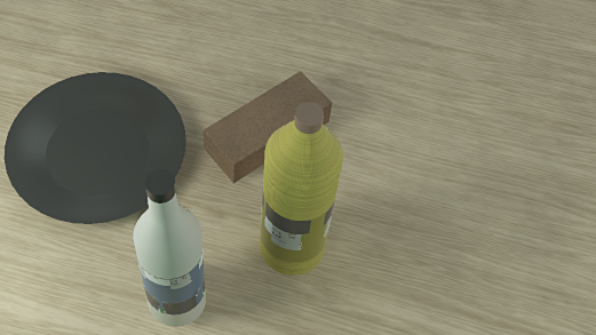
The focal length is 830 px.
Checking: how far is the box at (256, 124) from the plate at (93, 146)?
~24.1 cm
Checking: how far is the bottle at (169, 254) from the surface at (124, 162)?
~31.9 cm
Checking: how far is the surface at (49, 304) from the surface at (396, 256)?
~46.1 cm
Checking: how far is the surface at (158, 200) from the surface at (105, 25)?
~57.7 cm
